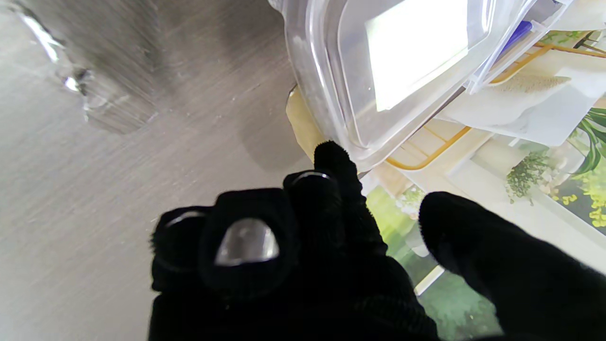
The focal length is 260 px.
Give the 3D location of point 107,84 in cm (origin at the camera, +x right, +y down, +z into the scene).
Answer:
(-9.2, -3.8, 11.7)

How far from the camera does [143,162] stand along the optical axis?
15.9 centimetres

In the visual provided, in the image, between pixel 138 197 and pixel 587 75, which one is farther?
pixel 587 75

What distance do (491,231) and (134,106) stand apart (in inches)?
6.29

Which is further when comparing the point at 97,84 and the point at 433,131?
the point at 433,131

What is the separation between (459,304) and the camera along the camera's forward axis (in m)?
0.414

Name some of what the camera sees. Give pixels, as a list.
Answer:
- forefinger [331,156]
- lid [407,62]

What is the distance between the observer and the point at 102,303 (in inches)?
9.24

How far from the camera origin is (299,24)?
0.278 ft

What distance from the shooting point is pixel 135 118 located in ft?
0.450

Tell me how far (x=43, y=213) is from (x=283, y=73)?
165 millimetres

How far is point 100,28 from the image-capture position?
0.336 feet

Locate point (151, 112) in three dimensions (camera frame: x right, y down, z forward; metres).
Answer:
(-0.086, -0.031, 0.141)

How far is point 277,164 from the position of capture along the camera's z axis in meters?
0.274

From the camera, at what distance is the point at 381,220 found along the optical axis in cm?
49.3

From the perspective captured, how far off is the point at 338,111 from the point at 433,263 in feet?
1.431

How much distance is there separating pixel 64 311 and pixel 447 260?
28.7 centimetres

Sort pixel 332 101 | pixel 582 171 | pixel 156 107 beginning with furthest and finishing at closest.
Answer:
pixel 582 171 > pixel 156 107 > pixel 332 101
